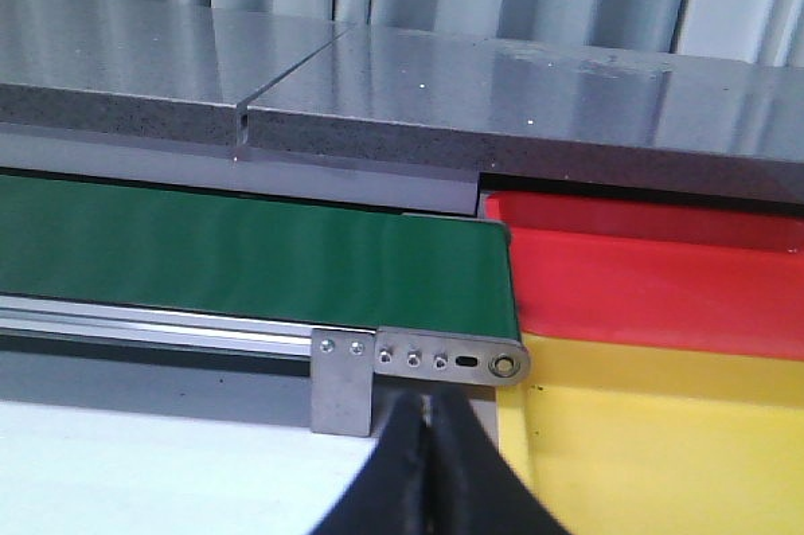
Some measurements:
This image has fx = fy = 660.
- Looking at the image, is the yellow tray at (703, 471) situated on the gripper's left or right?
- Right
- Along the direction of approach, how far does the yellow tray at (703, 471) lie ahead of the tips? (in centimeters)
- 20.2 centimeters
